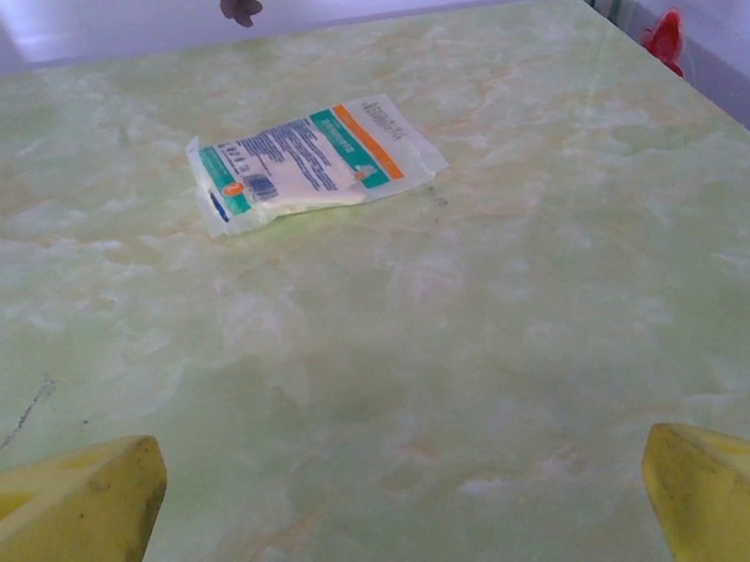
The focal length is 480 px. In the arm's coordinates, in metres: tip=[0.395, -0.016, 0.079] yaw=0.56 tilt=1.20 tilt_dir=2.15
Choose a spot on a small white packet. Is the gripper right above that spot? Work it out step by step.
Small white packet: pixel (355, 152)
Where the gripper would land: (413, 547)
Gap right in the image ≈ -0.025 m
Gap up in the image ≈ 0.192 m
Image right, in the arm's axes = (cos(yaw), sin(yaw)) = (cos(0.56), sin(0.56)) = (0.847, 0.531)
Image up, in the arm's axes = (-sin(yaw), cos(yaw)) = (-0.531, 0.847)
Move = gap right · image right + gap up · image up = -0.025 · (0.847, 0.531) + 0.192 · (-0.531, 0.847) = (-0.123, 0.149) m
Target = tip + move = (0.395, -0.016) + (-0.123, 0.149) = (0.272, 0.133) m
Length of the move = √((-0.123)² + 0.149²) = 0.193 m
Lined up (within 0.02 m)? 0.193 ≥ 0.02, so no
